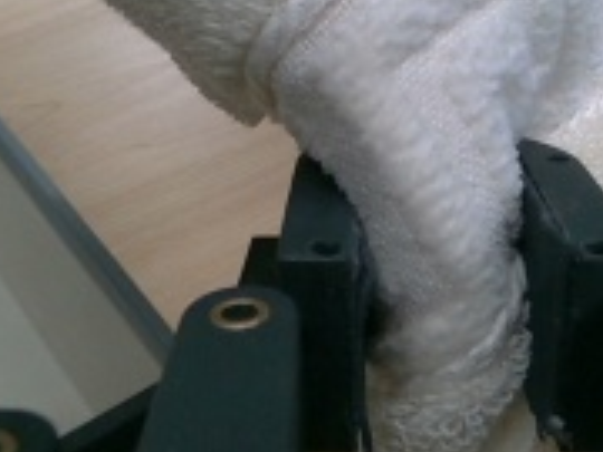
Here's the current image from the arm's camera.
- I'd like the distance from the camera to the point at 159,192. [centimetres] No need to be exact. Leave out the unit.
= 35
- I'm checking: the point at 417,132 further than 20 centimeters from the camera?
= no
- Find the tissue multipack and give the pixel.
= not in the image
